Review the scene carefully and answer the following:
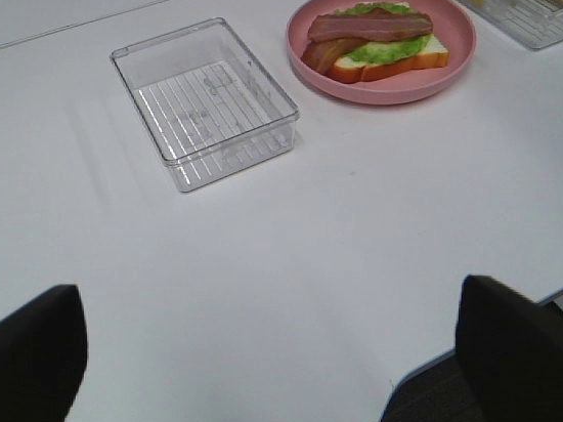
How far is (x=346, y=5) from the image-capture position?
0.629 m

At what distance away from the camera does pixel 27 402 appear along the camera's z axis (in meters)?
0.095

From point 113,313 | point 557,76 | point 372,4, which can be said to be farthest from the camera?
point 372,4

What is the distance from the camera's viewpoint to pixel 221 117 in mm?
531

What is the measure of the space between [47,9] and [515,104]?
1.976ft

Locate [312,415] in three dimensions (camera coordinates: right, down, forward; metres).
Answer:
(0.021, 0.135, 0.347)

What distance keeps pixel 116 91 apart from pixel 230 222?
0.766ft

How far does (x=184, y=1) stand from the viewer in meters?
0.673

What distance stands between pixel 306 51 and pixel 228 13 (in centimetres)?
15.3

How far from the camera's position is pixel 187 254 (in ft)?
1.400

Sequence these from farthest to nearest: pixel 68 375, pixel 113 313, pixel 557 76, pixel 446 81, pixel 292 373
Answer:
pixel 557 76, pixel 446 81, pixel 113 313, pixel 292 373, pixel 68 375

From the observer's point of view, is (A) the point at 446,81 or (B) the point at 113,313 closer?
(B) the point at 113,313

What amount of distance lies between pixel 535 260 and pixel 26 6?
0.693m

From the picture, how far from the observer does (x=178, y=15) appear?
652mm

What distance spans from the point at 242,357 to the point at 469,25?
0.433 meters

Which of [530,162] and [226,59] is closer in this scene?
[530,162]

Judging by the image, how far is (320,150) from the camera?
1.627 feet

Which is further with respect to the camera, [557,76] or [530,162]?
[557,76]

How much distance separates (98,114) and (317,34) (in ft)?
0.841

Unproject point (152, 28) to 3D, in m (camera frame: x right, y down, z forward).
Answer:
(-0.166, -0.235, 0.636)

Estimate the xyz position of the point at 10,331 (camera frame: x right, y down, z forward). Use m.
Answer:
(-0.050, 0.022, 0.093)

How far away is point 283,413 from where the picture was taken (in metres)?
0.348

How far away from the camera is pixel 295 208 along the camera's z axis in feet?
1.487
